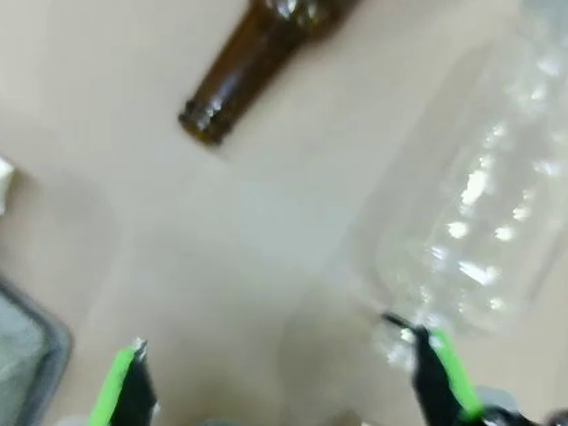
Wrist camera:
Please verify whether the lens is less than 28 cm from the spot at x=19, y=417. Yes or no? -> Yes.
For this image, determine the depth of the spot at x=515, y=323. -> Approx. 27.0 cm.
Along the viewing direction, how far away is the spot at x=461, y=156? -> Approx. 27.5 cm.
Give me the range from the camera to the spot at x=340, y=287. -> Approx. 25.7 cm.
